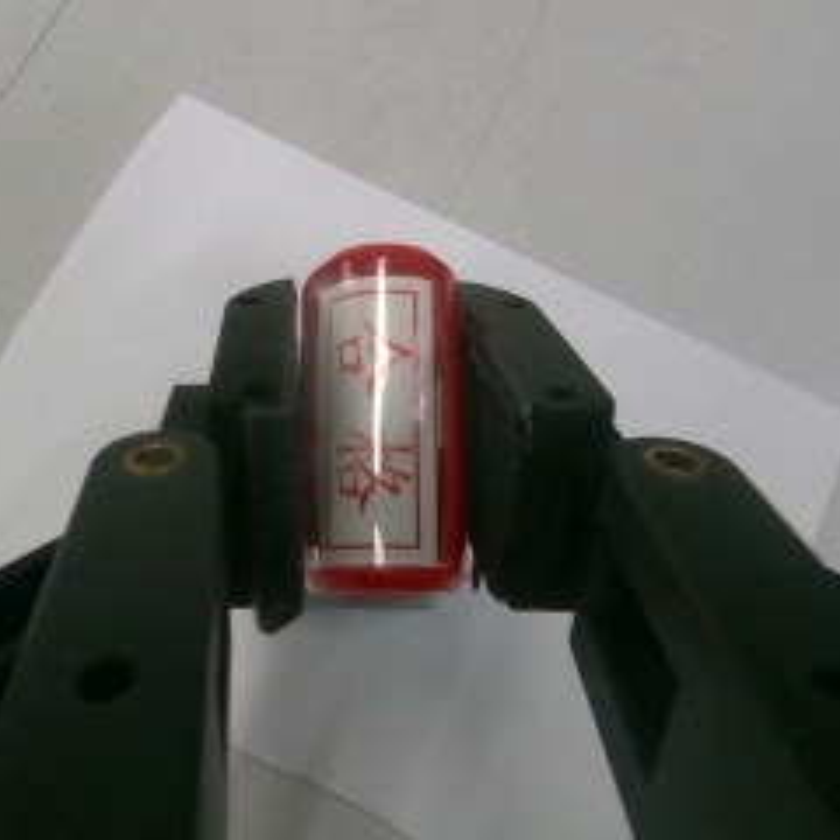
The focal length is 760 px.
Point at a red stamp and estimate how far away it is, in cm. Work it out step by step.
Location: (379, 421)
Endpoints: (383, 246), (383, 593)
Apparent size = 593 − 246 = 347 px
True size ≈ 4.7 cm
Distance from the camera = focal length × true size / apparent size = 760 × 4.7 / 347 = 10.3 cm
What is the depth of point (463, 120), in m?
0.156
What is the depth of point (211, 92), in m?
0.155
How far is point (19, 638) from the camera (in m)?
0.073
